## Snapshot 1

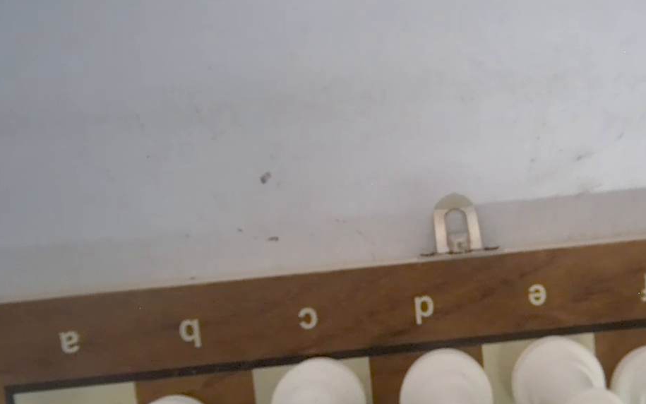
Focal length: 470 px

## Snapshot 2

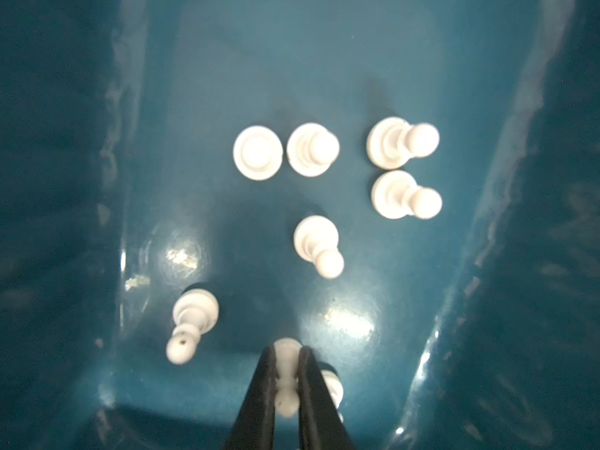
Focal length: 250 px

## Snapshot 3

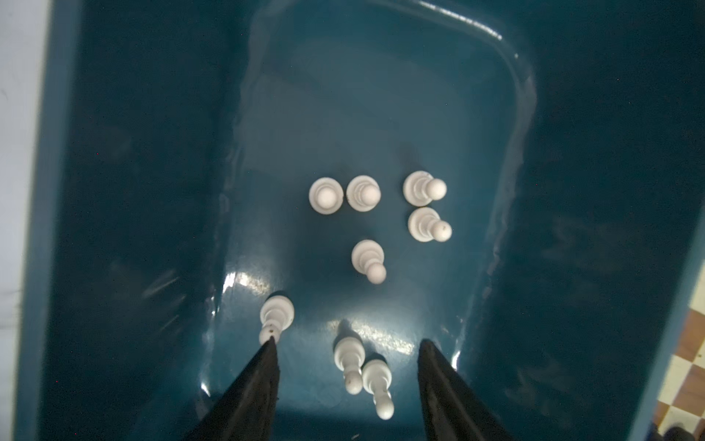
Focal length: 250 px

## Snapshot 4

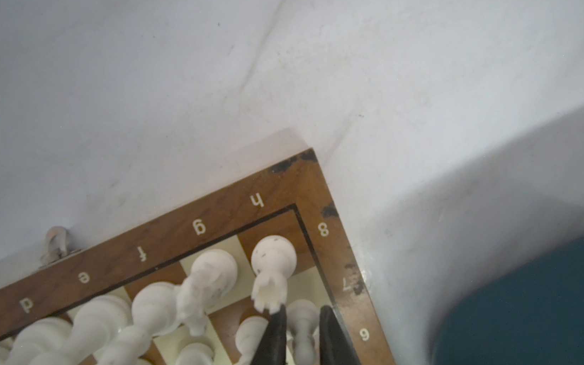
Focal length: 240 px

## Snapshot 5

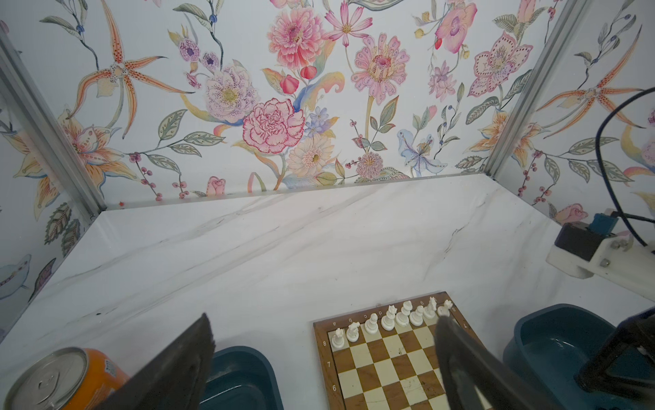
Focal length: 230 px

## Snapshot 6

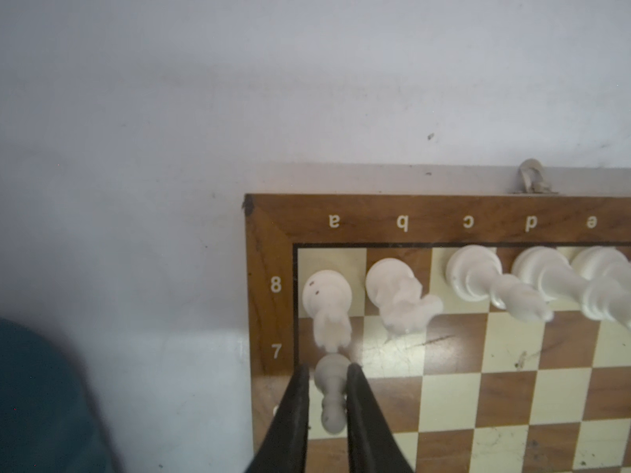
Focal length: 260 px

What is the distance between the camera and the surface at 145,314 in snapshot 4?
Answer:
9.3 centimetres
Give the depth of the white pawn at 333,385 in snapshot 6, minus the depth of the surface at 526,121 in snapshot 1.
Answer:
-2.1 centimetres
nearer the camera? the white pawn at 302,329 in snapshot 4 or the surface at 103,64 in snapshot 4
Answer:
The white pawn at 302,329 in snapshot 4
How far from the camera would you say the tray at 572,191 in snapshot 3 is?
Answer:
10.1 centimetres
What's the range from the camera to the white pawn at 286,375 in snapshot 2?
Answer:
9.2 centimetres
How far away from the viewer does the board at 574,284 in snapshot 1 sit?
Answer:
9.5 centimetres
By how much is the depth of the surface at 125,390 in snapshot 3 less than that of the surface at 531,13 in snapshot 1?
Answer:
3.4 centimetres
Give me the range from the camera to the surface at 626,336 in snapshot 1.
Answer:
9.2 centimetres
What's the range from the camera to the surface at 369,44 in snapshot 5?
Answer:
54.5 centimetres
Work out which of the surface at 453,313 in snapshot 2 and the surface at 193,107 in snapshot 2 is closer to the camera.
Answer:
The surface at 193,107 in snapshot 2
